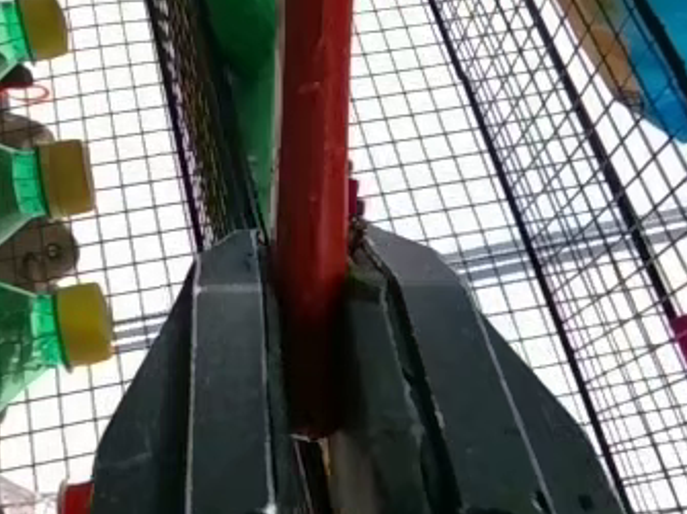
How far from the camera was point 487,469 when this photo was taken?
0.211 feet

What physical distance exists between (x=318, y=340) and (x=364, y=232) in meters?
0.017

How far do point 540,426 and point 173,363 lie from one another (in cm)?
3.1

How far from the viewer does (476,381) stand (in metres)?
0.071

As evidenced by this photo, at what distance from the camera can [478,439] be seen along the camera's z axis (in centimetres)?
6.6

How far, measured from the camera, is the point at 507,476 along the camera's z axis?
0.212ft

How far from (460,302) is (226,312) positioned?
22 millimetres

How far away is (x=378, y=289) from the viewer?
0.267 ft

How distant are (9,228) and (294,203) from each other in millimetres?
270

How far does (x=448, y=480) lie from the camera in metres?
0.064

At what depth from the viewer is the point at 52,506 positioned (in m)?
0.250

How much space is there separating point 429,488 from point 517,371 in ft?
0.047

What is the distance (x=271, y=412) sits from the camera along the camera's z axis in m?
0.066

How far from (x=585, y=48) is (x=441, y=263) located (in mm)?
240

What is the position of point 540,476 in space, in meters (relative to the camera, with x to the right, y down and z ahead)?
(0.014, 0.016, 0.066)

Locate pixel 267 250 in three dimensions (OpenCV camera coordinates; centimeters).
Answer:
(-0.8, -0.1, 8.5)

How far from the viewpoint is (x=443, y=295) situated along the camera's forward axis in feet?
0.264

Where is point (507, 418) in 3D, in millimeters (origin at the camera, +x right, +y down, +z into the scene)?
(13, 13, 69)
